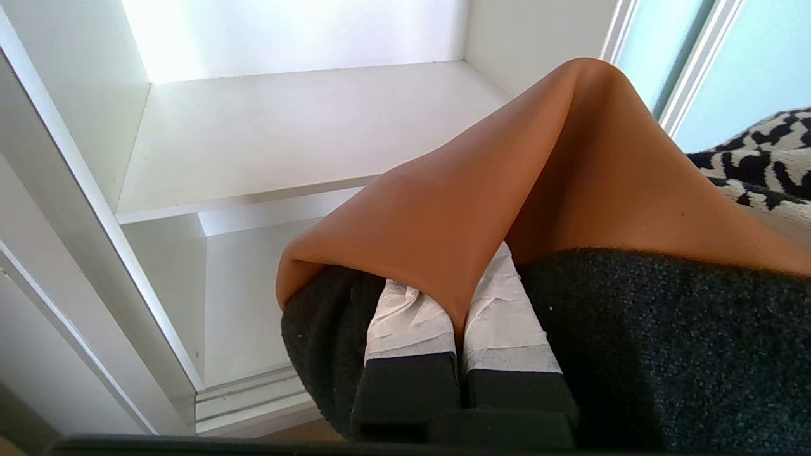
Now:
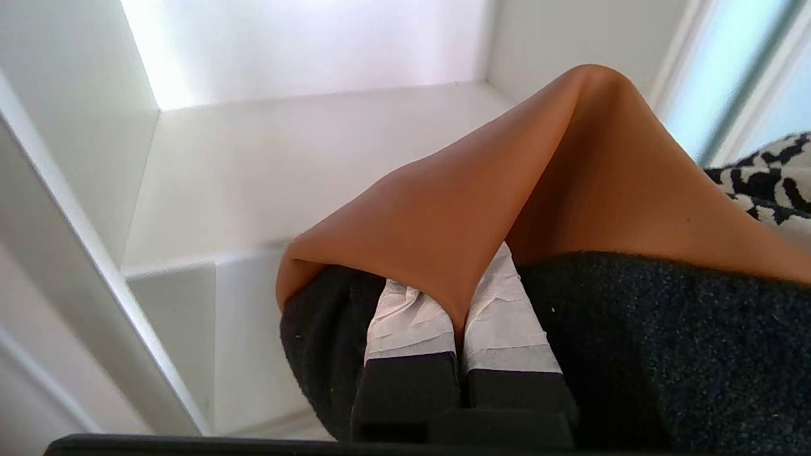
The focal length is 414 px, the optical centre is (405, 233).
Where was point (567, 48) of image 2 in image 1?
[532, 27]
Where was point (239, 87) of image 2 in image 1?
[228, 63]
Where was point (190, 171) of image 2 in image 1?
[181, 136]
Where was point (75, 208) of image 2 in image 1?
[77, 154]
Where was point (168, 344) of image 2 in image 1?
[161, 293]
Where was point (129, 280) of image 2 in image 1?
[122, 224]
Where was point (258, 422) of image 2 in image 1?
[244, 375]
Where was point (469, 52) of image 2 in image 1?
[447, 34]
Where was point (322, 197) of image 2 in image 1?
[302, 160]
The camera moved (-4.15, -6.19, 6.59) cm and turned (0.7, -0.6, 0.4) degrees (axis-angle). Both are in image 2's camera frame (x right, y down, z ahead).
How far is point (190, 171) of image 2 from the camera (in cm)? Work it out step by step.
In image 1: (181, 136)
Lens distortion: small
With the camera's turn undone = (181, 136) rotated by (-0.7, 0.6, -0.4) degrees = (187, 143)
Shift in y = 143 − 171 = -28 px
Pixels from centre = 143 − 233 = -90 px
Depth = (focal length × move down − pixels from centre × move ahead) ÷ shift = (414 × (-6.19) − (-90) × 6.59) ÷ (-28) = (-2562.66 − (-593.1)) ÷ (-28) = -1969.56 ÷ (-28) = 70.3 cm
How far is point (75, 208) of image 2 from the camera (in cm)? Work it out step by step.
In image 1: (77, 154)
Lens distortion: small
With the camera's turn undone = (77, 154) rotated by (-0.7, 0.6, -0.4) degrees = (84, 162)
Shift in y = 162 − 208 = -46 px
Pixels from centre = 162 − 233 = -71 px
Depth = (focal length × move down − pixels from centre × move ahead) ÷ shift = (414 × (-6.19) − (-71) × 6.59) ÷ (-46) = (-2562.66 − (-467.89)) ÷ (-46) = -2094.77 ÷ (-46) = 45.5 cm
